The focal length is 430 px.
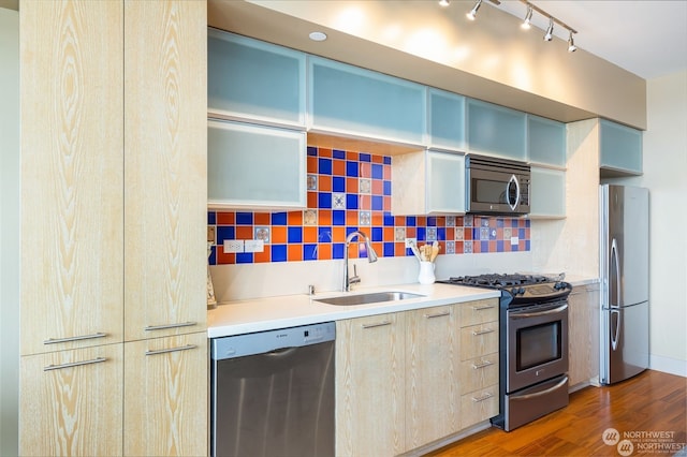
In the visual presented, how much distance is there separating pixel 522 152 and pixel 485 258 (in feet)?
3.11

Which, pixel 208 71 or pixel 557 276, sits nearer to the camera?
pixel 208 71

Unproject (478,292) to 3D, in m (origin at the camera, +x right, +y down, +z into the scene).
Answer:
(0.86, 0.41, 2.74)

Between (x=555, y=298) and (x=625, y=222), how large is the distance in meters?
1.30

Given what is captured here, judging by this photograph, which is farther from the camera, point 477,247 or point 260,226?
point 477,247

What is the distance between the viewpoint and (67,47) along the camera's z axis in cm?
151

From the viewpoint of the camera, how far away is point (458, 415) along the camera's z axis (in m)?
2.59

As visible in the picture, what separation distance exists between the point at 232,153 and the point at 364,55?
932 millimetres

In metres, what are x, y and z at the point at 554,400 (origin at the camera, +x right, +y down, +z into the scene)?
(1.52, 1.25, 3.08)

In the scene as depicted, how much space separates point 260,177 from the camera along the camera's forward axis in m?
2.16

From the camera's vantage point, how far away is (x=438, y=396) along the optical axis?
2480 millimetres

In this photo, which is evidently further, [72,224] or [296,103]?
[296,103]

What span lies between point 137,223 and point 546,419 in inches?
115

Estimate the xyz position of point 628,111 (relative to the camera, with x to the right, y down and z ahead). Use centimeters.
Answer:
(262, -108, 392)

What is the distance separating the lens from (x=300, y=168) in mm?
2287

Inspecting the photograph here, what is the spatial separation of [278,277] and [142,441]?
1.16 m

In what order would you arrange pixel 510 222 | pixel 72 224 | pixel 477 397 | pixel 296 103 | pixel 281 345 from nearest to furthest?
pixel 72 224 < pixel 281 345 < pixel 296 103 < pixel 477 397 < pixel 510 222

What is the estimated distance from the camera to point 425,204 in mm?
2914

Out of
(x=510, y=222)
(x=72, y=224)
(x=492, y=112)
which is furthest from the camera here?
(x=510, y=222)

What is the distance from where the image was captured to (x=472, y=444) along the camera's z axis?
2621 millimetres

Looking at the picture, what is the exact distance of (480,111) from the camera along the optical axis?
3184mm

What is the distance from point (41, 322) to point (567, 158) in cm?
408

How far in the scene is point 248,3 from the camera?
184 centimetres
